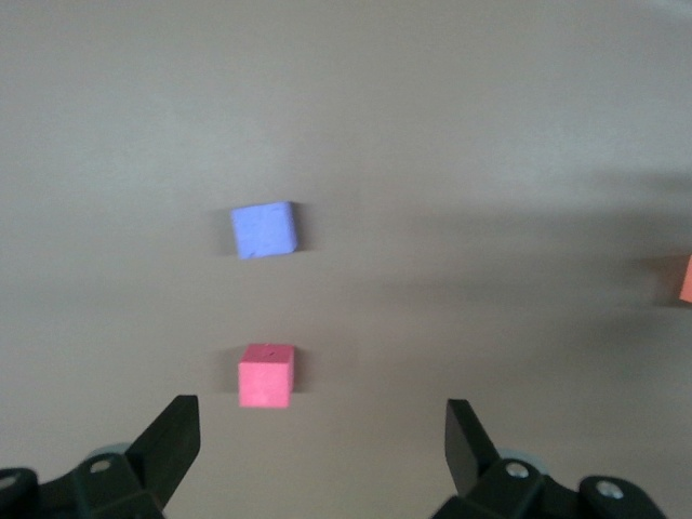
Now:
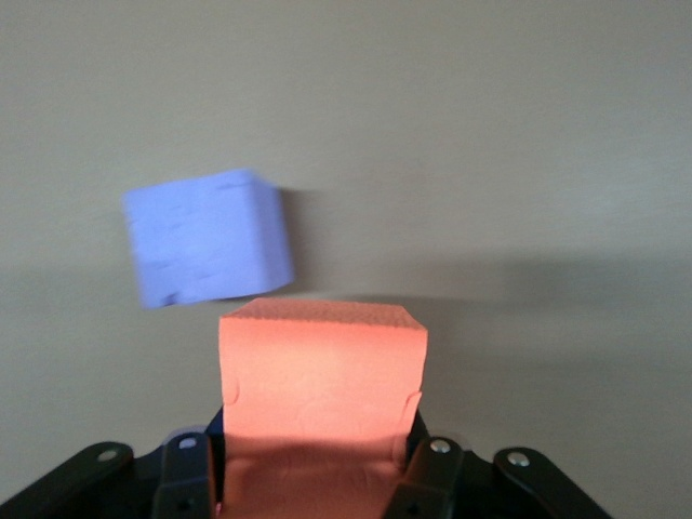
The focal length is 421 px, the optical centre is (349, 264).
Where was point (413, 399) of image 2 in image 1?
moved
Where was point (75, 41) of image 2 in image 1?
[186, 124]
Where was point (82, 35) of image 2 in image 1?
[190, 121]
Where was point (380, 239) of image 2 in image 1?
[338, 226]
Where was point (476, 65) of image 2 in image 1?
[383, 146]
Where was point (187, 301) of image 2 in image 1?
[258, 255]
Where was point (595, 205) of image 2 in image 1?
[434, 212]
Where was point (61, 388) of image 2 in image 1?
[181, 297]
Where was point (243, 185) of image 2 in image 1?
[283, 208]
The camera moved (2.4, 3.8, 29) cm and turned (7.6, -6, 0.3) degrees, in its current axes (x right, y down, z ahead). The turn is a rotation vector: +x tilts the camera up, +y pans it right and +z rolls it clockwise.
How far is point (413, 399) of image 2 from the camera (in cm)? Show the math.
In image 1: it moved, so can't triangulate
Depth by eye ≈ 12.2 cm
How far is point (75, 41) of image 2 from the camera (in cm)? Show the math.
In image 1: (186, 124)
Lens distortion: small
Without the rotation = (186, 124) rotated by (-7.6, 6, -0.3) degrees = (239, 188)
Disparity in x = 239 − 75 = 164 px
Pixels from centre = 239 − 349 = -110 px
Depth = (focal length × move right − pixels from centre × move ahead) / disparity = (421 × 2.4 − (-110) × 29) / 164 = (1010.4 − (-3190)) / 164 = 4200.4 / 164 = 25.6 cm
